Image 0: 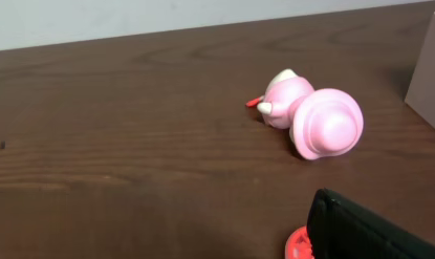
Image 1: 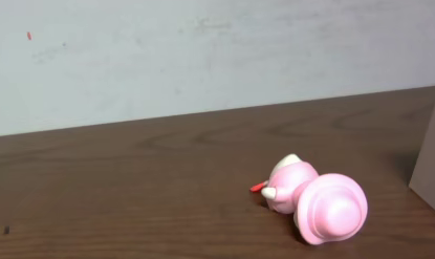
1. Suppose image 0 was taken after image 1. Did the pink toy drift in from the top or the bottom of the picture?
the bottom
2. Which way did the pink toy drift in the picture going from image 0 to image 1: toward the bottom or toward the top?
toward the bottom
